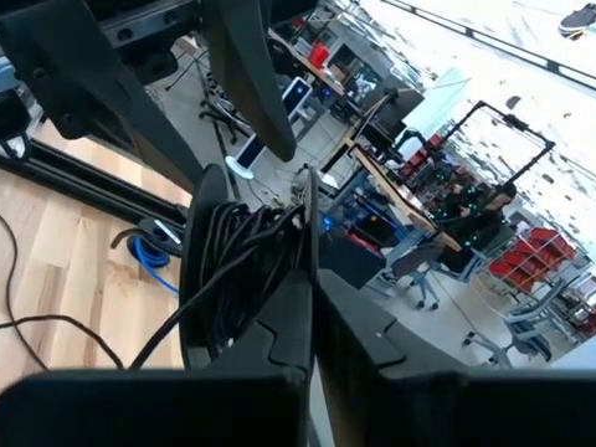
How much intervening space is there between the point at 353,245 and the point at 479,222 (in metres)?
1.253

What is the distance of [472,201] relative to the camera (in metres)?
3.380

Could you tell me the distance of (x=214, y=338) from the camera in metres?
0.127

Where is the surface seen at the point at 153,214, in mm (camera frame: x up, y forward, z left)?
(15, 617, 229)

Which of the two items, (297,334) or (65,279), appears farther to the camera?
(65,279)

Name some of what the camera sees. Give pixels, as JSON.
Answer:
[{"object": "cords", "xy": [235, 253]}]

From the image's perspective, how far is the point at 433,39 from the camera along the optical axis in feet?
14.992

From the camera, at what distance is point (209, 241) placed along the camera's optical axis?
0.434 ft

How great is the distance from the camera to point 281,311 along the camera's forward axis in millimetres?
77

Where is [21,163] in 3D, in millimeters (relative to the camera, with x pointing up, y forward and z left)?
(78, 493, 360)

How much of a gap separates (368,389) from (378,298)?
339.9cm

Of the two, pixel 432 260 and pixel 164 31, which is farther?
pixel 432 260

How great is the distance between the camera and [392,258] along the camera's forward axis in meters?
3.289

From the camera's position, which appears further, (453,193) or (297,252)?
(453,193)

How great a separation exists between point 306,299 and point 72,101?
136 mm

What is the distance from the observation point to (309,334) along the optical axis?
6.9 centimetres

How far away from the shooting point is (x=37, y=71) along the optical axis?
0.457 feet
